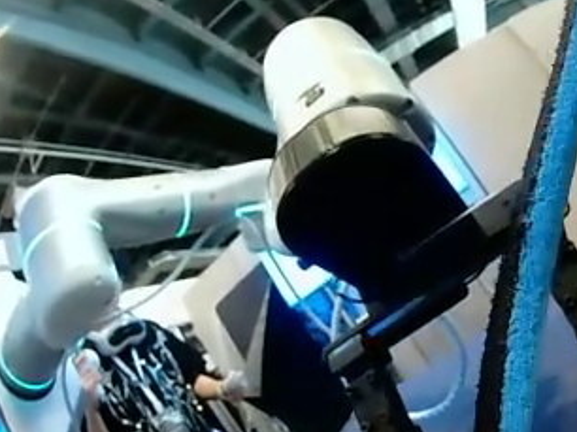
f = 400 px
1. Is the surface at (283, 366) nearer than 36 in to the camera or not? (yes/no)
No
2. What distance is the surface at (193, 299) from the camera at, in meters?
Estimated at 3.037 m.
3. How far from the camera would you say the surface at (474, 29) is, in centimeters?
Looks like 458.4 cm.
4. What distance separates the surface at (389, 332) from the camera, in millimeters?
About 181 mm.
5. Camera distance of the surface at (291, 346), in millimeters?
Looks like 2106 mm.
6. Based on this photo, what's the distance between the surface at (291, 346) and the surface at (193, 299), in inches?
Roughly 47.7 in.
